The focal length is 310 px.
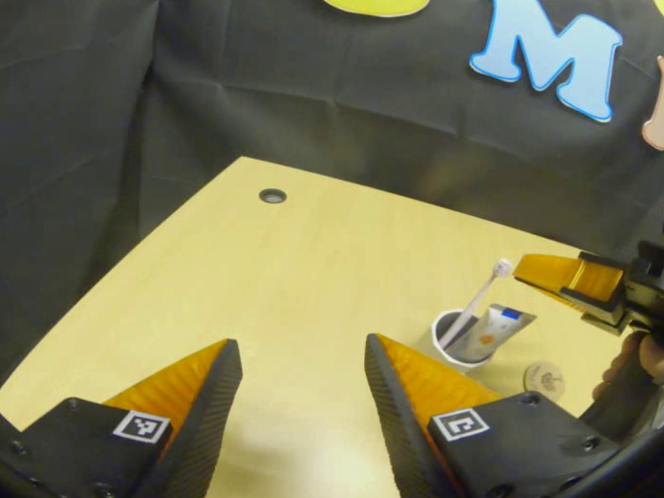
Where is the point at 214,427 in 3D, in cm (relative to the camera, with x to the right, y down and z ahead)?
(-4.1, 7.8, 9.0)

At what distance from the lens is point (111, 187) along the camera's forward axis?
748mm

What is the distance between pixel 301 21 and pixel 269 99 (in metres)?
0.259

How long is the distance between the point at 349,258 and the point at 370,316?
0.129 meters

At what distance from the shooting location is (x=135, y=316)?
0.319 metres

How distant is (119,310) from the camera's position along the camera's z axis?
318 millimetres

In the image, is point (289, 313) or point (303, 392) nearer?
point (303, 392)

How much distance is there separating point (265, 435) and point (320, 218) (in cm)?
43.8

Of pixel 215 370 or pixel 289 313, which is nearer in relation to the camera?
pixel 215 370

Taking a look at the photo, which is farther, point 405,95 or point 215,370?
point 405,95

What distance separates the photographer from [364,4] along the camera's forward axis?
513mm

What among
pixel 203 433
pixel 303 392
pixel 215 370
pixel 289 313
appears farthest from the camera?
pixel 289 313

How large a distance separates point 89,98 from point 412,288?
89.2 centimetres

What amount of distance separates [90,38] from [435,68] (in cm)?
87.2

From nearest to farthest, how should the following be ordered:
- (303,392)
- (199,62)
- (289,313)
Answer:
1. (303,392)
2. (289,313)
3. (199,62)

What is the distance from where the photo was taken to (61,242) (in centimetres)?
59.2

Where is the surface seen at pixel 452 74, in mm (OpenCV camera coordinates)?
(310, -471, 591)

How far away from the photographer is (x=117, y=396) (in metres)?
0.082

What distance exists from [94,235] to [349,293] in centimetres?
81.3

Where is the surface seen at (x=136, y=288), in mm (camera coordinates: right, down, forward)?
(-264, 69, 354)

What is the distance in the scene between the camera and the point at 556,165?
646 millimetres

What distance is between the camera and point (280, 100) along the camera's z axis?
697 millimetres

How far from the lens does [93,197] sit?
2.226ft
